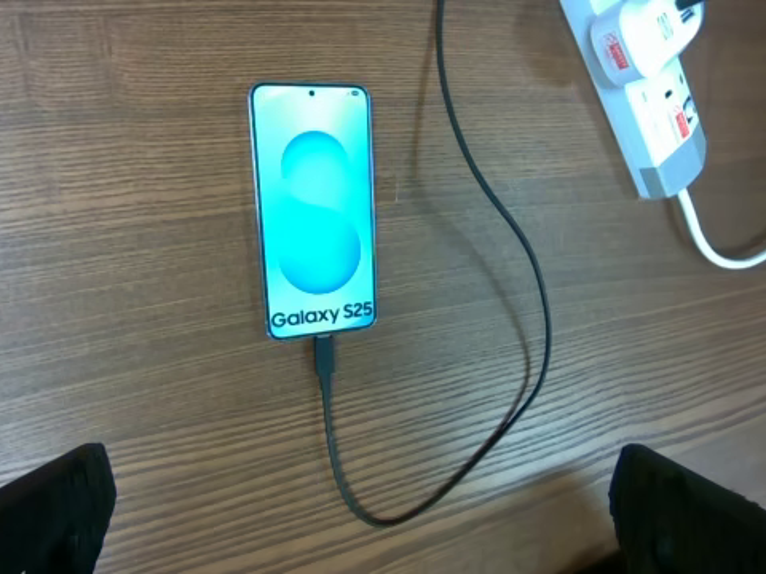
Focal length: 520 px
Operator: Relative to my fingertips, how far to the side is the phone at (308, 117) (mm)?
Robot: 33 mm to the left
Operator: So how far away from us is the phone in this picture (mm)?
Robot: about 293 mm
Operator: In the gripper's camera frame: up or down to point at the phone?
Robot: up
